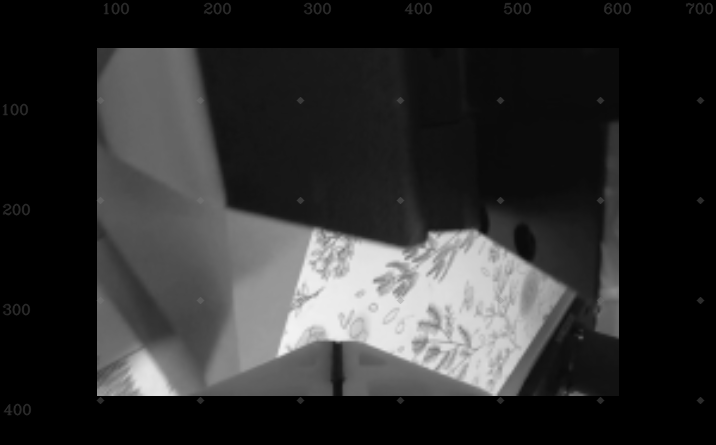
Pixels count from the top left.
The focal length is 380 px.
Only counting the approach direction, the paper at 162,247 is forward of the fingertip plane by 0.016 metres.
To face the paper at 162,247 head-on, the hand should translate 0.046 metres to the left and 0.022 metres up.
